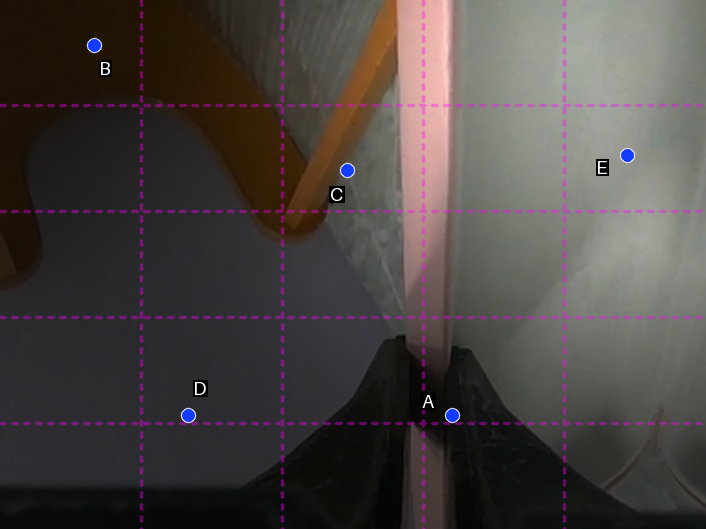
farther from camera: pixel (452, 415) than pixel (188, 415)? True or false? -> false
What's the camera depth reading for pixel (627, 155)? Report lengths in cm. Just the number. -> 17.1
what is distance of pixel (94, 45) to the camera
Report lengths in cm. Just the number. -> 40.3
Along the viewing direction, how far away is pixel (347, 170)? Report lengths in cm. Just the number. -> 37.5
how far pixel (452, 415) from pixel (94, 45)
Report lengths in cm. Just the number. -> 36.3
